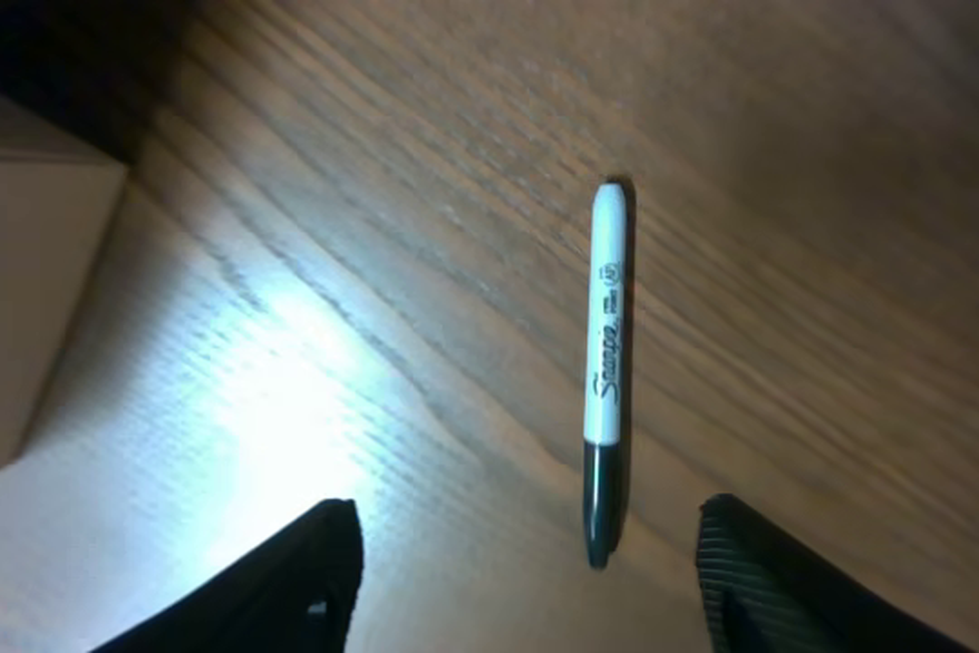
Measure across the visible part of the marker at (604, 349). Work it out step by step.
Physical size ≈ 13.8 cm
Endpoints: (601, 568), (607, 184)
Apparent size = √((607 − 601)² + (568 − 184)²) = 384 px
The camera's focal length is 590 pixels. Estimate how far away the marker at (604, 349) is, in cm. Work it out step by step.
Depth = focal length × physical size ÷ apparent size = 590 × 13.8 ÷ 384 = 21.2 cm
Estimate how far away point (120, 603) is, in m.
0.243
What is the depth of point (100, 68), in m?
0.194
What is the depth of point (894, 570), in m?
0.219
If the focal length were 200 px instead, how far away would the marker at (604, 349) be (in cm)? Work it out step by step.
Depth = focal length × physical size ÷ apparent size = 200 × 13.8 ÷ 384 = 7.2 cm
